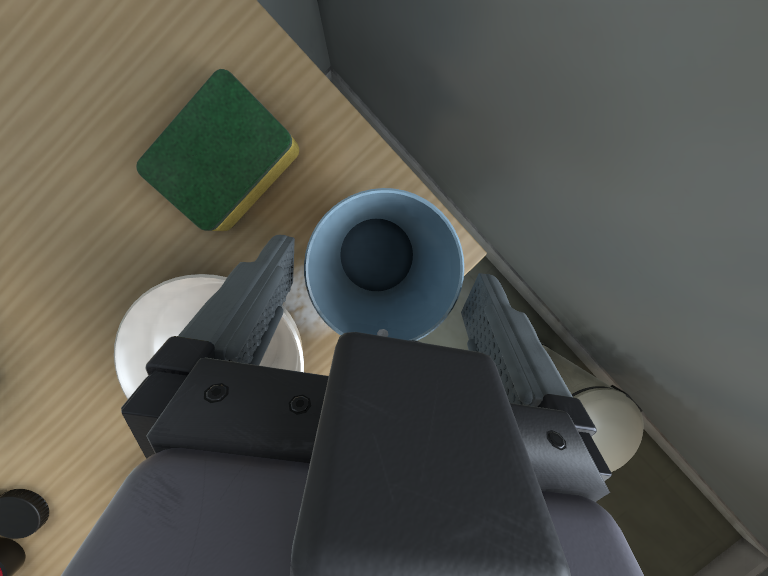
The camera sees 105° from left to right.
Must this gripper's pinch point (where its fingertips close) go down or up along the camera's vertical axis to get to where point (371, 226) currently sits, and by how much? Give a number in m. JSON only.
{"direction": "up", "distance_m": 0.046}

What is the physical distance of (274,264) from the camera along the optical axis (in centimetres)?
12.3

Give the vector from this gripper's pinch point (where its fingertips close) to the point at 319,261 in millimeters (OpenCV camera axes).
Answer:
(-36, -9, 8)

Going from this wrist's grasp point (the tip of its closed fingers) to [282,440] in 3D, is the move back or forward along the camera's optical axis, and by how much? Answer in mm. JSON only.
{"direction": "back", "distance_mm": 100}

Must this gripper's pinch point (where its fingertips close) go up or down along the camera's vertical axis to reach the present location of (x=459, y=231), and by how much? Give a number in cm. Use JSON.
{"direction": "up", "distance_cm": 4.3}

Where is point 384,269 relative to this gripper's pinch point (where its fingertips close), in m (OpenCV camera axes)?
(0.000, -0.010, 0.097)

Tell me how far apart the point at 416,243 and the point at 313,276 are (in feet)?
0.344

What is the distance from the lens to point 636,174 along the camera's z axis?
1.061 feet

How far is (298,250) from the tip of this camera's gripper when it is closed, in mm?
122

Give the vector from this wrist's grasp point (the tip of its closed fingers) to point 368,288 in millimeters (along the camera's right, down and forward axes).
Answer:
(-14, 6, 99)

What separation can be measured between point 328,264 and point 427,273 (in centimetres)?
6.7

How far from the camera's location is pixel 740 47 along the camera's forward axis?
0.191 m

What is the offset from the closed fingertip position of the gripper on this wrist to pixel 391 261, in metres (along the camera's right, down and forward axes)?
(0.006, -0.017, 0.096)

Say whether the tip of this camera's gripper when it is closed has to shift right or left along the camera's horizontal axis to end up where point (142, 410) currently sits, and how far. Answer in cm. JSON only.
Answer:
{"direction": "left", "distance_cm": 5.5}

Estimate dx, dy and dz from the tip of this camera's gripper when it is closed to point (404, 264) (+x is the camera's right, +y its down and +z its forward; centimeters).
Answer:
(1.8, -1.5, 9.7)

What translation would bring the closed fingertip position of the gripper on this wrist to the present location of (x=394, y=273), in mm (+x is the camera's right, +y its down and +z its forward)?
(9, -7, 98)

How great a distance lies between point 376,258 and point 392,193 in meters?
0.117

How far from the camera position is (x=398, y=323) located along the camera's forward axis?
0.578ft

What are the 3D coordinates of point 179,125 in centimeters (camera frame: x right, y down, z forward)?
(-13.9, -11.0, 20.1)

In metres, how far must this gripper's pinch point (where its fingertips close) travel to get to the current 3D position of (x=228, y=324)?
0.084
